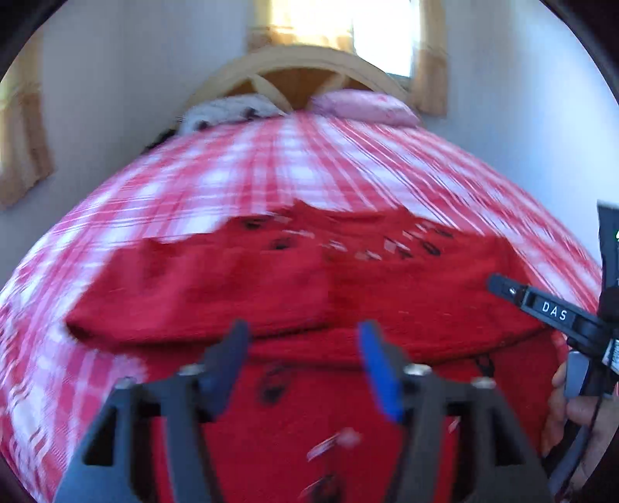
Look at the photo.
Q1. What is the distance between the camera and point x=336, y=442?
[1] 18 cm [2] 12 cm
A1. [2] 12 cm

Q2. Tell me which of point x=187, y=239 and point x=311, y=415 sits nearer to the lens.
[1] point x=311, y=415 [2] point x=187, y=239
A2. [1] point x=311, y=415

Q3. Point x=122, y=335 is how far from the camera?
[1] 17 cm [2] 10 cm
A3. [1] 17 cm

Q4. Estimate depth: point x=314, y=348.
[1] 125 cm [2] 17 cm [3] 64 cm [4] 33 cm
A4. [2] 17 cm

